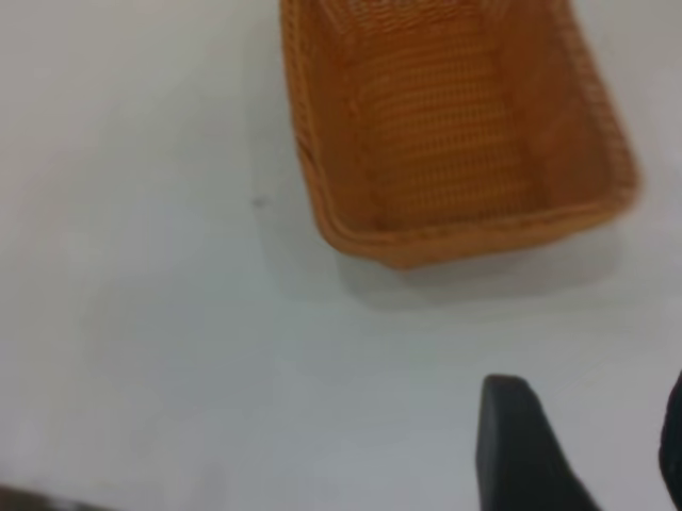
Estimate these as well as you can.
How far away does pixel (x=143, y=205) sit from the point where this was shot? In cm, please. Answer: Close to 53.2 centimeters.
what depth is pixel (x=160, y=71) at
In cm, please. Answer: I'd say 59.6 centimeters.
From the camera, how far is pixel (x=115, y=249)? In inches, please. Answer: That's 20.4 inches.
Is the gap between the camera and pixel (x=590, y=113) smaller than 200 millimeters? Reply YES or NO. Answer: NO
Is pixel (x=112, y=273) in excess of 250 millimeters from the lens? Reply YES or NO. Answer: YES
